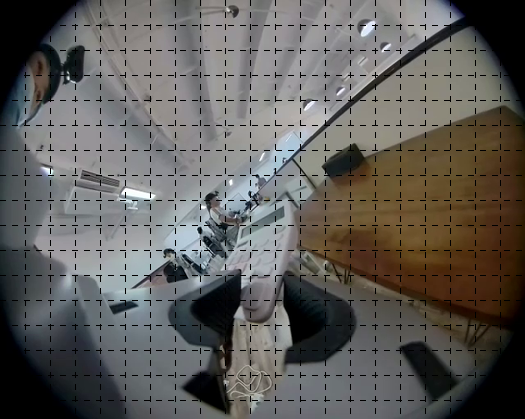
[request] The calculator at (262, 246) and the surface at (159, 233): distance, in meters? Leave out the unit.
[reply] 5.17
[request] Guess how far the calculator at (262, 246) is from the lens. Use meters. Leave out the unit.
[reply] 0.13
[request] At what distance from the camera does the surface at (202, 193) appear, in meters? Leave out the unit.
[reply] 3.92
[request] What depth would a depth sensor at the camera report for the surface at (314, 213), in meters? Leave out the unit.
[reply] 0.51
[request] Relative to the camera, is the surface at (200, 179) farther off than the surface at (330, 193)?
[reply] Yes
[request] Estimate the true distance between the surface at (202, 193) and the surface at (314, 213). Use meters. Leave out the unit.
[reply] 4.14
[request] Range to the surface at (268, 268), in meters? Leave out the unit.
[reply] 0.11
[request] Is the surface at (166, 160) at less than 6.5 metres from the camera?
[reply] Yes
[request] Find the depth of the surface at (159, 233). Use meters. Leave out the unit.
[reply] 3.62
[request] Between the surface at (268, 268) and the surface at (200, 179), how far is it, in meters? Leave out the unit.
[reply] 4.41
